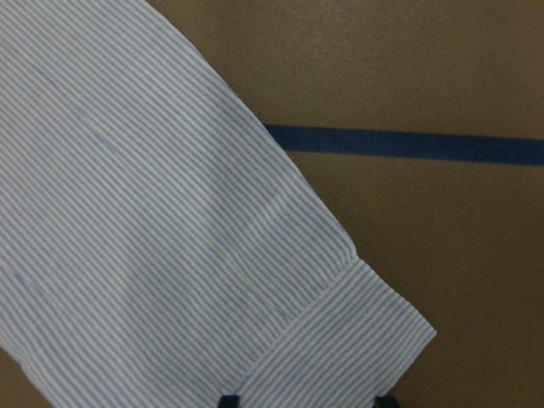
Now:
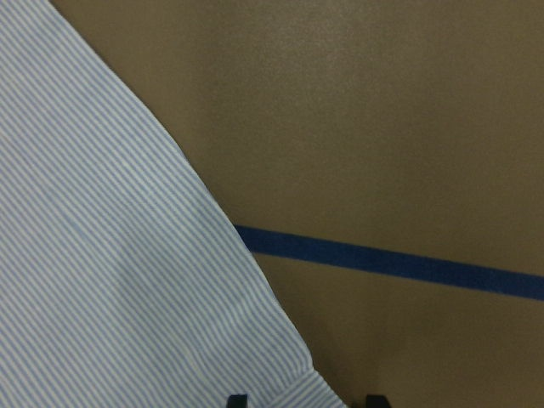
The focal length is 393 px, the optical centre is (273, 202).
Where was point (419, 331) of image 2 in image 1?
[473, 213]
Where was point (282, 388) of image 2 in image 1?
[327, 281]
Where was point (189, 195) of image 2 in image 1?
[213, 96]
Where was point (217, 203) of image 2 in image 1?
[241, 101]
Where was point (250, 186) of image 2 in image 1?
[273, 80]
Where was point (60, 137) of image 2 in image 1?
[83, 56]
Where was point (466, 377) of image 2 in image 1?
[532, 259]
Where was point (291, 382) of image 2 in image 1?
[337, 274]
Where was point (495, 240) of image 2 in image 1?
out of view
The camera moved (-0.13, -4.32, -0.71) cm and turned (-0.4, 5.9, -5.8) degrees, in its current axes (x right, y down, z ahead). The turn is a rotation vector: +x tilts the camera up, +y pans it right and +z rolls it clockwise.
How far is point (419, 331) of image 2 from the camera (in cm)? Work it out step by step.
Match in image 1: (473, 213)
Lens distortion: small
Corrected for the turn = (473, 213) rotated by (0.4, -5.9, 5.8) degrees = (423, 227)
Shift in y = 227 - 331 = -104 px
Pixels from centre = 227 - 202 = 25 px
Depth = (focal length * move down - pixels from centre * move ahead) / shift = (393 * (-4.32) - 25 * (-0.71)) / (-104) = (-1697.76 - (-17.75)) / (-104) = -1680.01 / (-104) = 16.2 cm
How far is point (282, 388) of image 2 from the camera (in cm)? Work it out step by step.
Match in image 1: (327, 281)
Lens distortion: small
Corrected for the turn = (327, 281) rotated by (0.4, -5.9, 5.8) degrees = (278, 281)
Shift in y = 281 - 388 = -107 px
Pixels from centre = 281 - 202 = 79 px
Depth = (focal length * move down - pixels from centre * move ahead) / shift = (393 * (-4.32) - 79 * (-0.71)) / (-107) = (-1697.76 - (-56.09)) / (-107) = -1641.67 / (-107) = 15.3 cm
